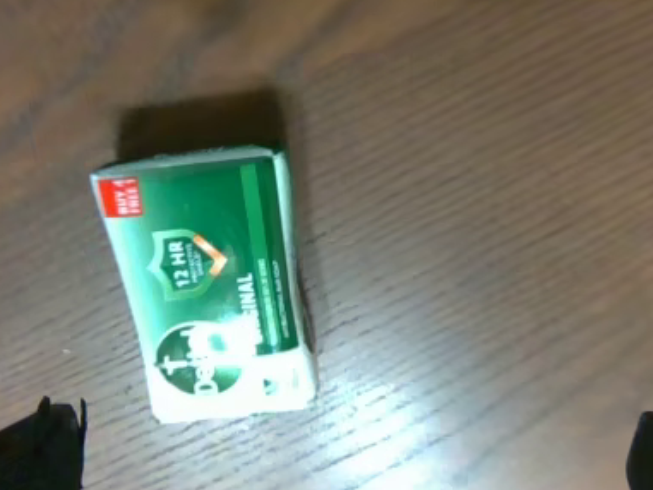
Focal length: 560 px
the green Dettol soap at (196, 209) ahead of fingertips along the tool axis (inches) = 3.0
the green Dettol soap alignment move from the tool axis (inches; positive means right and down) = (-1.8, -0.6)
